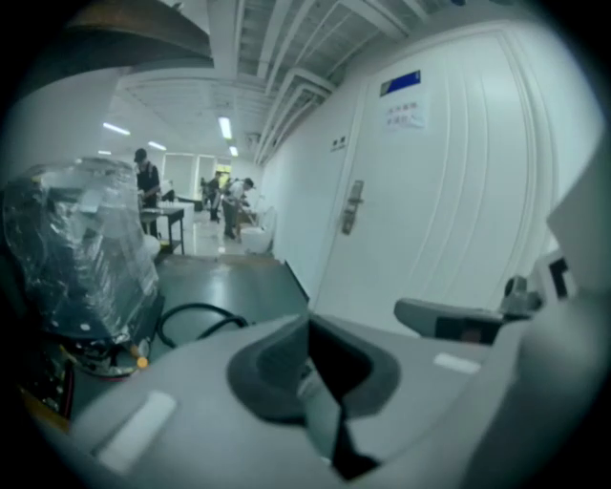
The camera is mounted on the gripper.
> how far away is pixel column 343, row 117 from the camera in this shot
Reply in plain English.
Approximately 94.3 centimeters.
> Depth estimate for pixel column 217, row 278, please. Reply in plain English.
I'd estimate 139.8 centimeters.
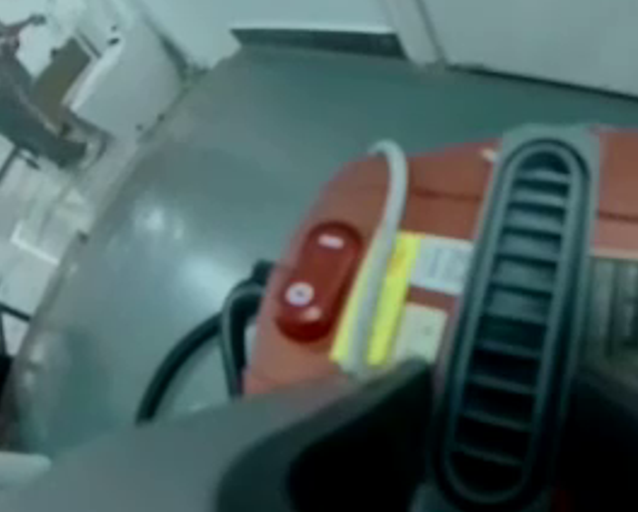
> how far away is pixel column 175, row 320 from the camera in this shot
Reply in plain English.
Approximately 91.7 centimeters.
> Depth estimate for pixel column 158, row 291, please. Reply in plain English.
I'd estimate 100.3 centimeters.
